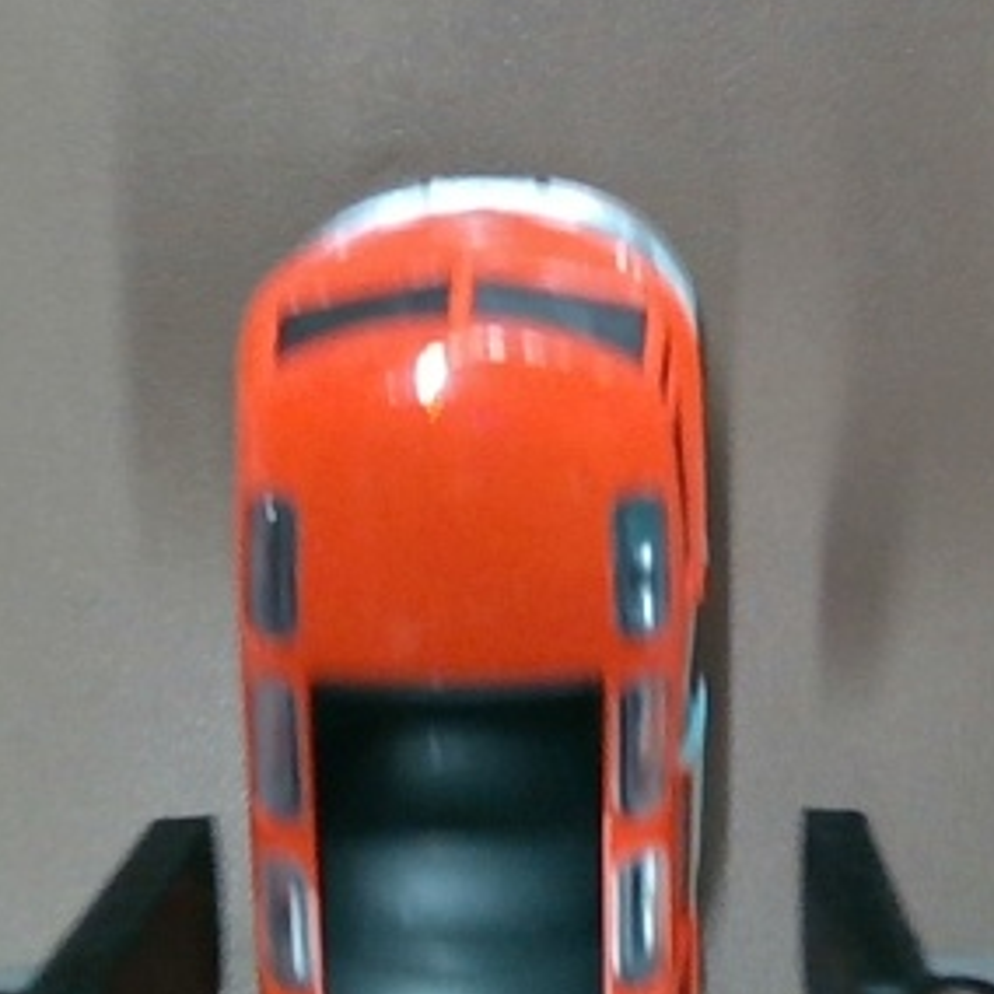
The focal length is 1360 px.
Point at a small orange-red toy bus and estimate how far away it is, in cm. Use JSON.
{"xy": [467, 362], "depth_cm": 13.4}
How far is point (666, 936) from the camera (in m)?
0.14
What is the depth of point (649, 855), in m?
0.14
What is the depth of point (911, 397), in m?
0.17
